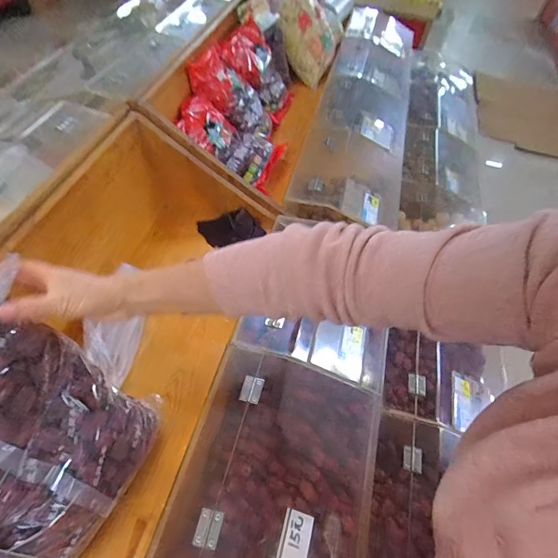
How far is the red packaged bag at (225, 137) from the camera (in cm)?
79.9
